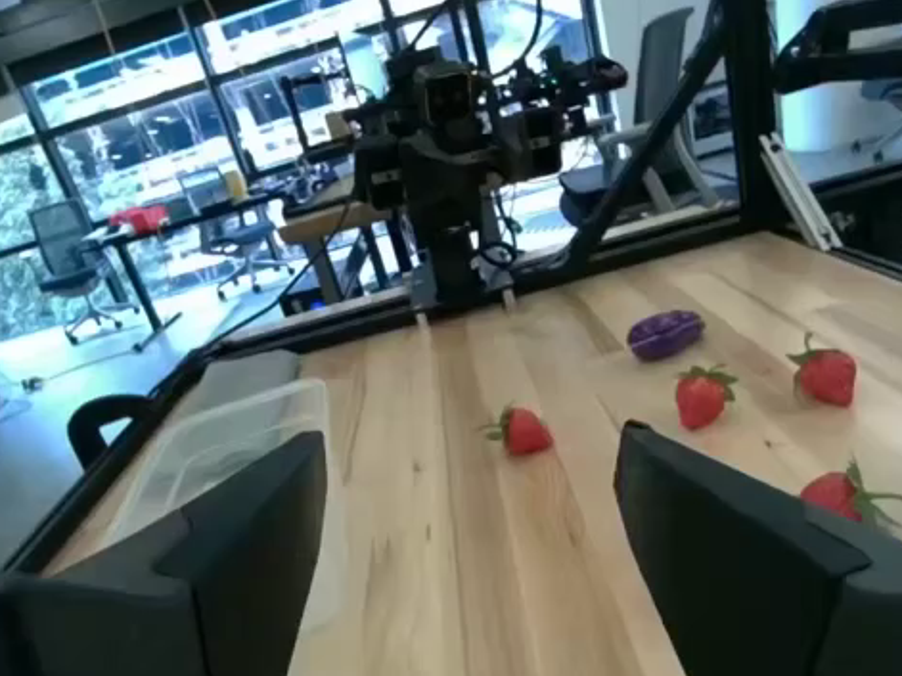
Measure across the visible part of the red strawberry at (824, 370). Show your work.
Actual size ≈ 3.2 cm
Opposite edges: (810, 396), (836, 351)
Apparent size = √((836 - 810)² + (396 - 351)²) = 52 px
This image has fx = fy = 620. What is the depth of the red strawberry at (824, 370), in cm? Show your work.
Depth = focal length × actual size / apparent size = 620 × 3.2 / 52 = 38.2 cm
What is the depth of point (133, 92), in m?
4.08
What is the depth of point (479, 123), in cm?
57.9
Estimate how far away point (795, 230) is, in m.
0.69
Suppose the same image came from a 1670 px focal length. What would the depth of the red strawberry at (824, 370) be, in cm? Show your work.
Depth = focal length × actual size / apparent size = 1670 × 3.2 / 52 = 102.8 cm
